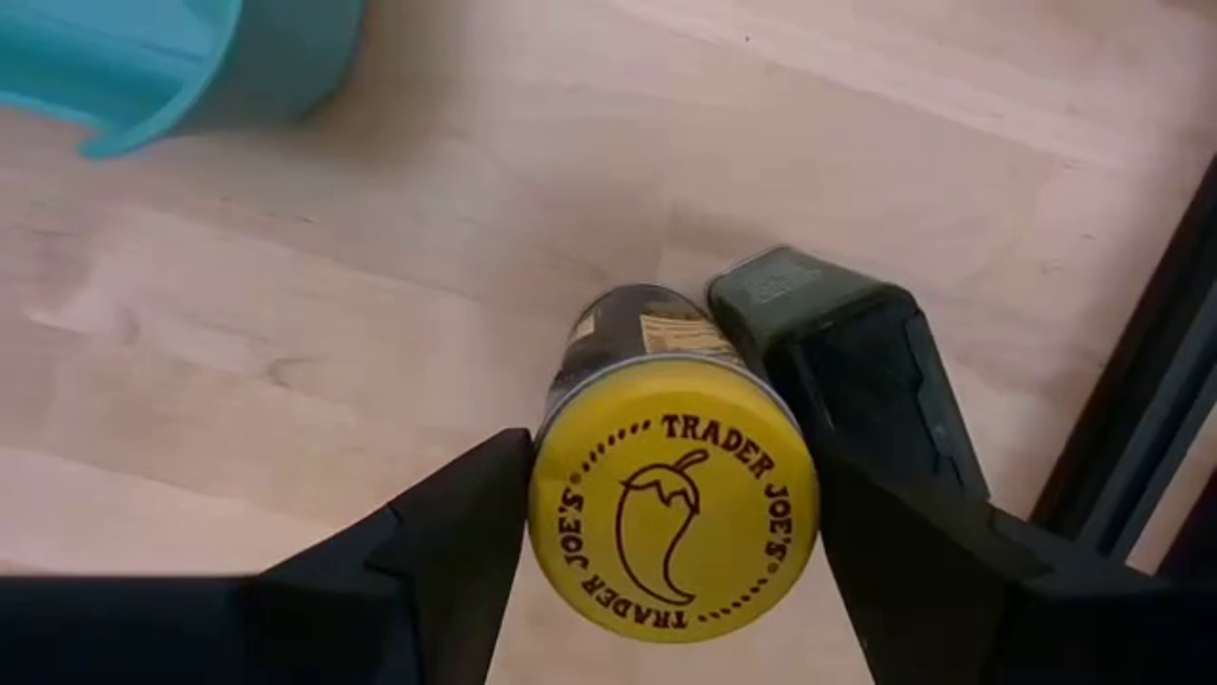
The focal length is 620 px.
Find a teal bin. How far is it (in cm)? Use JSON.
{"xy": [149, 69], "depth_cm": 17.5}
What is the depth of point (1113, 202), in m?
0.191
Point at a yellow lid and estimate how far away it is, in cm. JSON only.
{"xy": [674, 497], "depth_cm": 9.4}
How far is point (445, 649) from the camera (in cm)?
6.8
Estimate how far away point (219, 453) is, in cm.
20.9
